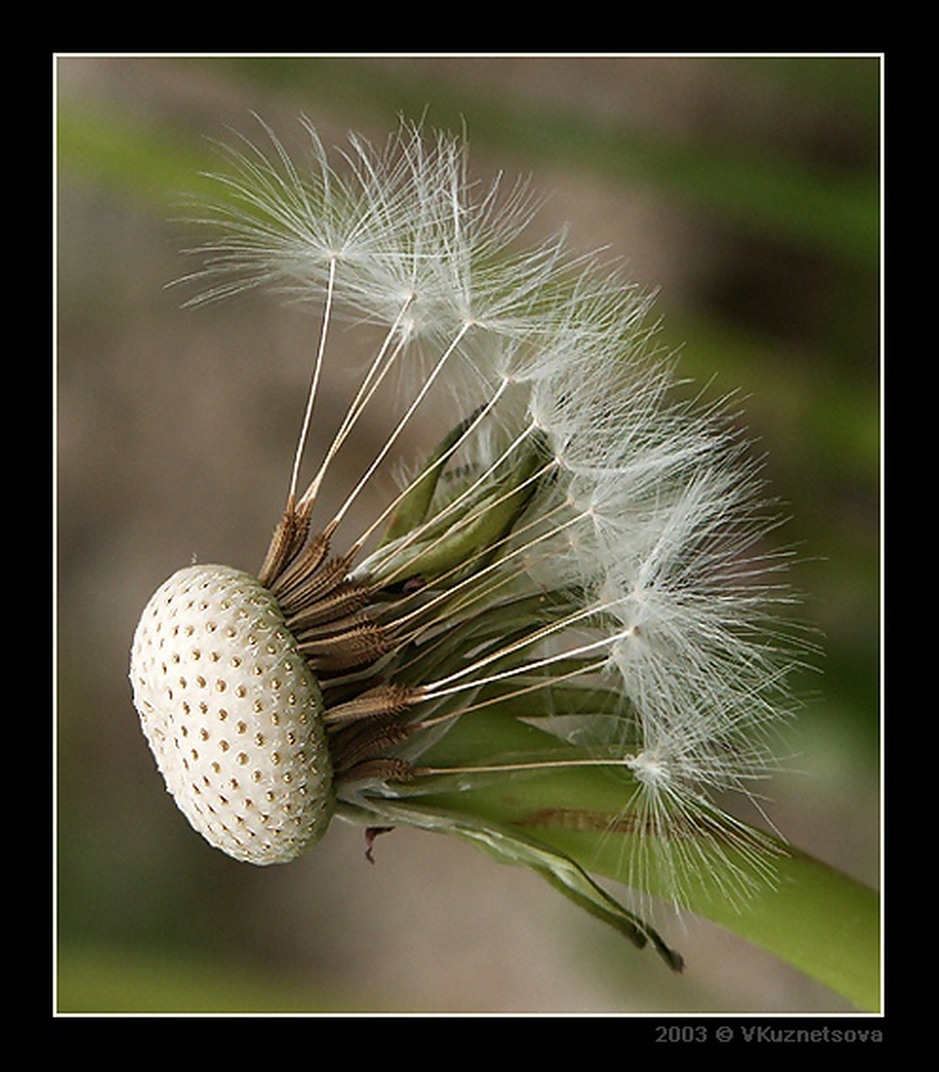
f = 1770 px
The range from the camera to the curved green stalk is seven centimetres.
